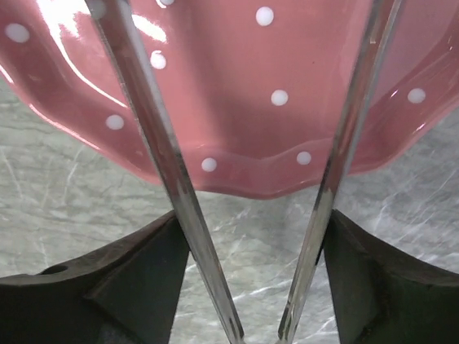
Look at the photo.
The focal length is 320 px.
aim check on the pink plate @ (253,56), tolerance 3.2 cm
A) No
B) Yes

A)

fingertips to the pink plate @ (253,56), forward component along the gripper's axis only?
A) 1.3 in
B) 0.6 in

A)

